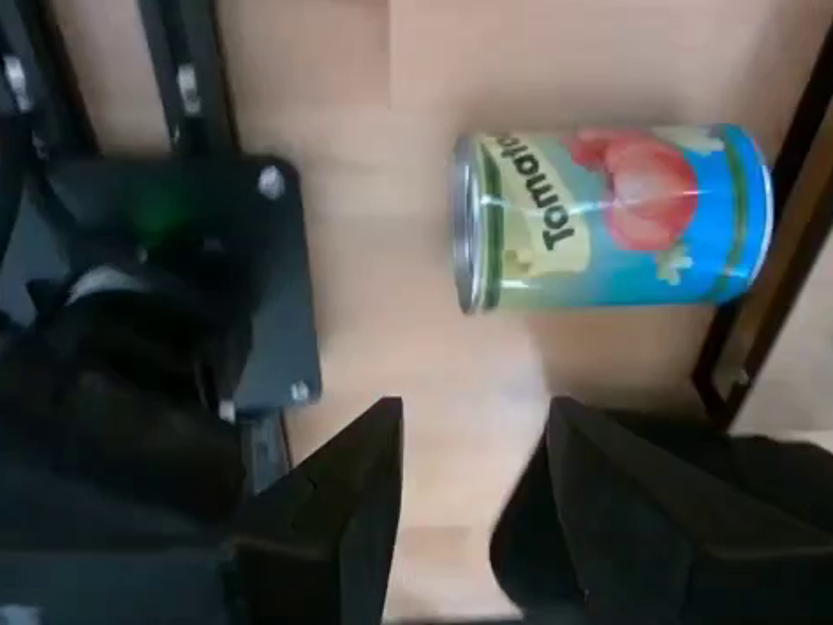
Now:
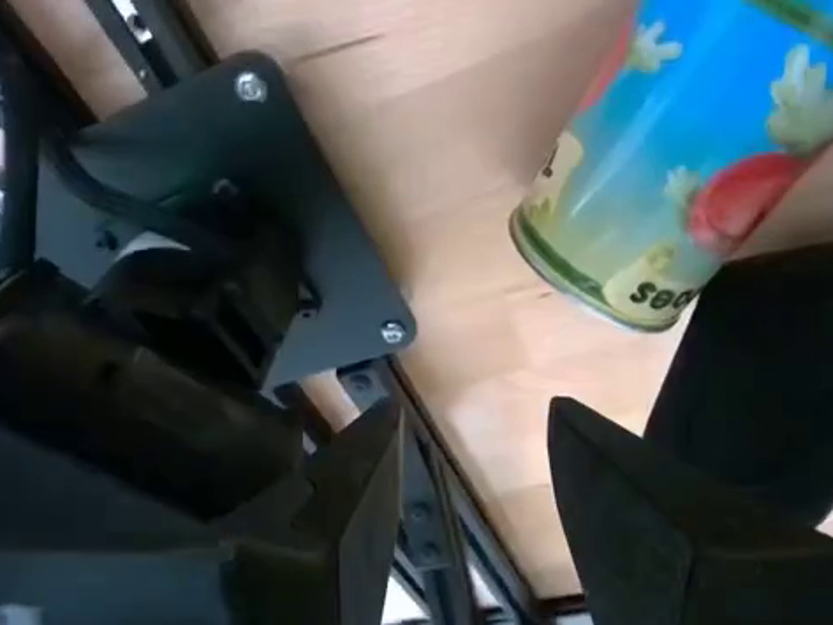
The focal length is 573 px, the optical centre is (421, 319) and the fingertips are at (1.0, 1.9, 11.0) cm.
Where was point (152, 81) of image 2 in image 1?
[182, 145]
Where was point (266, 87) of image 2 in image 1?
[284, 188]
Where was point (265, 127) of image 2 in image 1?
[266, 214]
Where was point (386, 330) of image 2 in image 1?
[296, 386]
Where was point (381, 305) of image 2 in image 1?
[301, 367]
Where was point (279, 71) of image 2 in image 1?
[298, 180]
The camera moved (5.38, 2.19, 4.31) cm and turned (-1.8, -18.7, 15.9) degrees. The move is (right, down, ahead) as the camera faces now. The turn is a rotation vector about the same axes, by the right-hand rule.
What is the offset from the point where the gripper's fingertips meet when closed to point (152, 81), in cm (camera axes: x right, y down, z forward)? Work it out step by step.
In image 1: (182, 145)
Lens distortion: small
Without the rotation = (182, 145) rotated by (1.8, 18.7, -15.9) degrees = (342, 183)
Parallax in x = 342 - 152 = 190 px
Pixels from centre = 342 - 421 = -79 px
Depth = (focal length · move right - pixels from centre · move ahead) / parallax = (573 · 5.38 - (-79) · 4.31) / 190 = (3082.74 - (-340.49)) / 190 = 3423.23 / 190 = 18.0 cm
Right of the camera ≈ -8.6 cm
Down from the camera ≈ -7.6 cm
From the fingertips = (right, down, depth) - fingertips = (-8.6, -7.6, 18.0) - (1.0, 1.9, 11.0) = (-9.6, -9.5, 7.0) cm
Would the fingertips close on that exact spot? no
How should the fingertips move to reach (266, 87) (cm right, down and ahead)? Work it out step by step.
In image 1: (284, 188)
Lens distortion: small
Without the rotation = (284, 188) rotated by (1.8, 18.7, -15.9) degrees = (439, 190)
Parallax in x = 439 - 266 = 173 px
Pixels from centre = 439 - 421 = 18 px
Depth = (focal length · move right - pixels from centre · move ahead) / parallax = (573 · 5.38 - 18 · 4.31) / 173 = (3082.74 - 77.58) / 173 = 3005.16 / 173 = 17.4 cm
Right of the camera = (x - centre x) · depth / focal length = (266 - 421) · 17.4 / 573 = -4.7 cm
Down from the camera = (y - centre y) · depth / focal length = (87 - 319) · 17.4 / 573 = -7.0 cm
From the fingertips = (right, down, depth) - fingertips = (-4.7, -7.0, 17.4) - (1.0, 1.9, 11.0) = (-5.7, -8.9, 6.4) cm
Would the fingertips close on that exact spot? no
